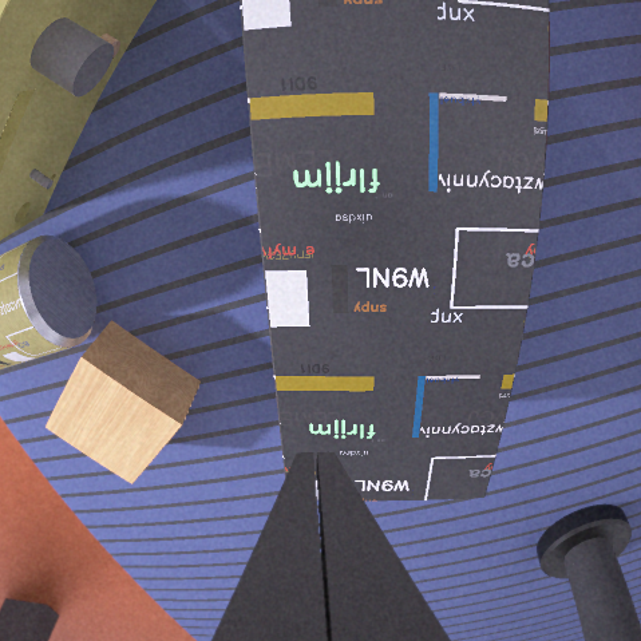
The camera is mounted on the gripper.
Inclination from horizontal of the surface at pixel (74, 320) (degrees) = 90
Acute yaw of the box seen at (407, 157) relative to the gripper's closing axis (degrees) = 87
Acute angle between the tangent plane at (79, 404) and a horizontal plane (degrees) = 0
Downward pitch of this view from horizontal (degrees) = 61
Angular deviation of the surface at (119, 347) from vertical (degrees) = 0
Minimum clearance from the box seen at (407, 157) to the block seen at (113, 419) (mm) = 66
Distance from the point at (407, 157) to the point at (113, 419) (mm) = 228
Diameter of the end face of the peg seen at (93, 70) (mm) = 24
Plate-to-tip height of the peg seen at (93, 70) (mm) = 23
